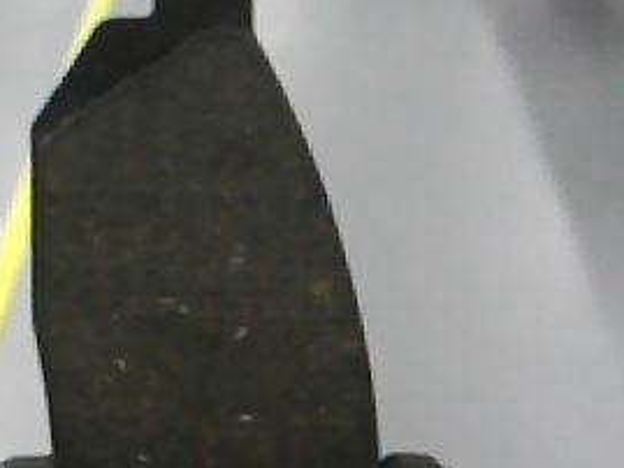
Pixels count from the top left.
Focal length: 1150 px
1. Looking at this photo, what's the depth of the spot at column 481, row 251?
202.6 centimeters
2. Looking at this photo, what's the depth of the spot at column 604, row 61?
267.2 centimeters
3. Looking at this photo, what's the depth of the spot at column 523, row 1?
300.1 centimeters
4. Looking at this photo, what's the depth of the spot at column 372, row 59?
272.8 centimeters
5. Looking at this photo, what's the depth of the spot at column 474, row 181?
222.8 centimeters
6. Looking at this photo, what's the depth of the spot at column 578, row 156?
230.4 centimeters
